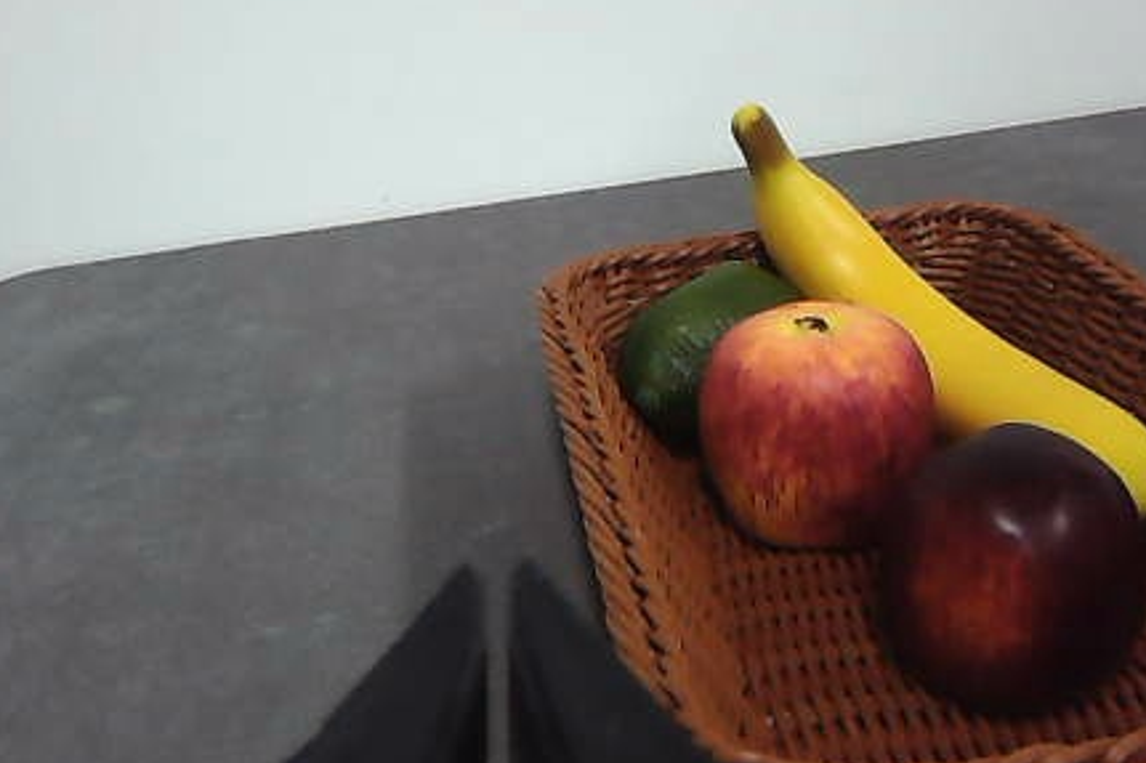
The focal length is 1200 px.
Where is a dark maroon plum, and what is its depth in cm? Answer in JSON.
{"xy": [1014, 562], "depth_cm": 27.6}
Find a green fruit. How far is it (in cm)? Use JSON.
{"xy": [695, 338], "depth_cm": 40.9}
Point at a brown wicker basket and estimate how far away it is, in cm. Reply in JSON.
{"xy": [876, 721], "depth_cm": 30.3}
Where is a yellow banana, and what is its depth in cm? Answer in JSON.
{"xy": [934, 323], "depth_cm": 39.8}
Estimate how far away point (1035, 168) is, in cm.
69.1
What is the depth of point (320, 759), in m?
0.085
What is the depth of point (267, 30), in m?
0.696
